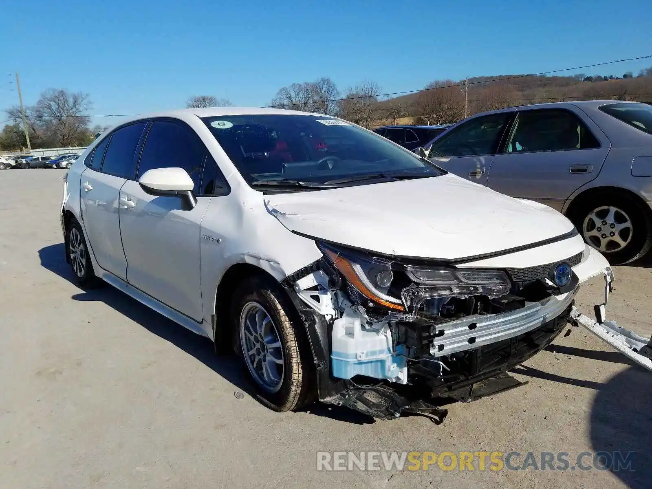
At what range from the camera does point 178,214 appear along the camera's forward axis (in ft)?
10.8

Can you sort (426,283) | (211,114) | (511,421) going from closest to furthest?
(426,283), (511,421), (211,114)

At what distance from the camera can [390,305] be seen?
7.39 ft

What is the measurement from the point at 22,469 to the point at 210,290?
128 cm

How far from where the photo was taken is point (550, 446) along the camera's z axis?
98.3 inches

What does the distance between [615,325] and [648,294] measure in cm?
188

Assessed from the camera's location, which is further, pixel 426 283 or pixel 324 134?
pixel 324 134

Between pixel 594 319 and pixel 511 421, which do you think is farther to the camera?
pixel 594 319

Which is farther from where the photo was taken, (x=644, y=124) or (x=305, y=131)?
(x=644, y=124)

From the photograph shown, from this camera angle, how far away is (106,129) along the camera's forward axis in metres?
4.99

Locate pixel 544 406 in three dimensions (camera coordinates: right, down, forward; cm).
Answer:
(122, 91, 283)

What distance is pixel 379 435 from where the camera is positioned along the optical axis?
262cm

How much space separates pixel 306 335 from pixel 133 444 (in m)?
1.10

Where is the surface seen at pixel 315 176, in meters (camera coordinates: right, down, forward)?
(-0.07, -0.44, 3.23)

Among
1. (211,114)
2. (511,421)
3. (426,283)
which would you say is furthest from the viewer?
(211,114)

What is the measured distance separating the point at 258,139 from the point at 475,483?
2.39m

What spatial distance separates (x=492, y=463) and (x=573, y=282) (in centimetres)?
99

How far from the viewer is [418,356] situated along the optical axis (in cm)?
230

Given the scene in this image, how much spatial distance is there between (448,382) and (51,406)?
2.32 meters

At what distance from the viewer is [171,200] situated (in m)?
3.38

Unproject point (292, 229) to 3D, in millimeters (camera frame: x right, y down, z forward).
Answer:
(-171, -76, 2580)

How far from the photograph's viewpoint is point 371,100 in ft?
200

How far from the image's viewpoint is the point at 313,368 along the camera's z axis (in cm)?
253
